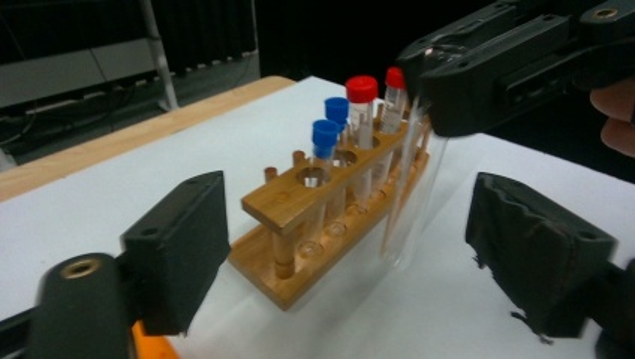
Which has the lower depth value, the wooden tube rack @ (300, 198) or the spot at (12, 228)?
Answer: wooden tube rack @ (300, 198)
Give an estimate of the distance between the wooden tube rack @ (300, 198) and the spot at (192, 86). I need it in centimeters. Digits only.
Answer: 216.9
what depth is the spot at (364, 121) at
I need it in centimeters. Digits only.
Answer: 22.9
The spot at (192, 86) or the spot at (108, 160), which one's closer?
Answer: spot at (108, 160)
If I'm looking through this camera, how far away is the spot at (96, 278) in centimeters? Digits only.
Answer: 5.9
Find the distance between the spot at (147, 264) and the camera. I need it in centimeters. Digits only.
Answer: 6.6
